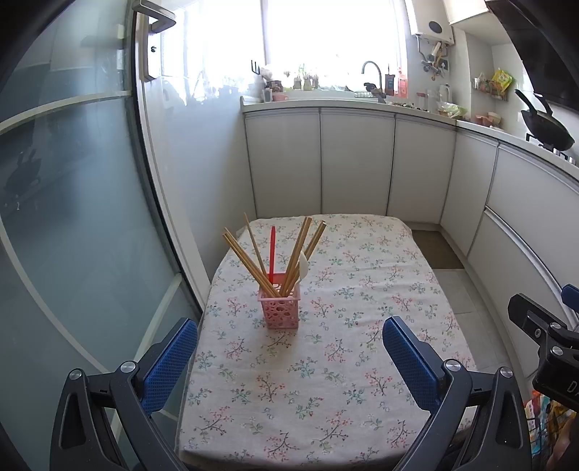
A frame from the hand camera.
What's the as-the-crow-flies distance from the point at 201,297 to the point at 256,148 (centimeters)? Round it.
roughly 94cm
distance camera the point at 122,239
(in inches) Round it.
11in or so.
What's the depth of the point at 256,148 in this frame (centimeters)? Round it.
Approximately 114cm.
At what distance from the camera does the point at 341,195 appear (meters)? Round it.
The depth is 1.24m.
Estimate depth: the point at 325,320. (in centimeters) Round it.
The point at 325,320 sits about 47cm away.
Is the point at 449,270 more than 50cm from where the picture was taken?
Yes
